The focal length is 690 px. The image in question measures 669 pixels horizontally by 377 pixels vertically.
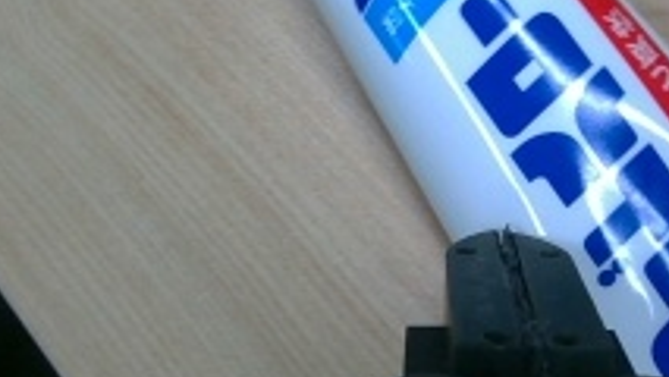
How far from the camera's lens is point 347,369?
129 millimetres

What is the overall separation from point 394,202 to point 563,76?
0.044 metres

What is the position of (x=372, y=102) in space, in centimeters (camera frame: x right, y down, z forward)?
(0.8, -1.6, 13.2)

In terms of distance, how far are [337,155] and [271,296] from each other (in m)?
0.032

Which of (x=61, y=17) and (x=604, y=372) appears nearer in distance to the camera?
(x=604, y=372)

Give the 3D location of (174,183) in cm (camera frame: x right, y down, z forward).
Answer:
(-3.3, -0.1, 15.4)

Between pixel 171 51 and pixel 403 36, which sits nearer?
pixel 403 36

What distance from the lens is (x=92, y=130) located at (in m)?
0.166

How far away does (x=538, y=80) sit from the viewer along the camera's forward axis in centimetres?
10.7

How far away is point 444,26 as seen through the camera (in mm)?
115

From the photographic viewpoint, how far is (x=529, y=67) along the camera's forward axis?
10.8cm

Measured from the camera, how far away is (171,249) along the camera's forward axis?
0.149 meters

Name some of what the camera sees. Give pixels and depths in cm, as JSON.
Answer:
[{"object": "tube", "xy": [595, 136], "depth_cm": 10.3}]

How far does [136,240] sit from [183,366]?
30mm

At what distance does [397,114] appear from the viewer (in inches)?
4.86

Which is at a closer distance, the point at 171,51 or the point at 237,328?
the point at 237,328

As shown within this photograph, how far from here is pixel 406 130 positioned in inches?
4.84

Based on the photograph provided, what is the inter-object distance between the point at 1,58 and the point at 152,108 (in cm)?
4.5
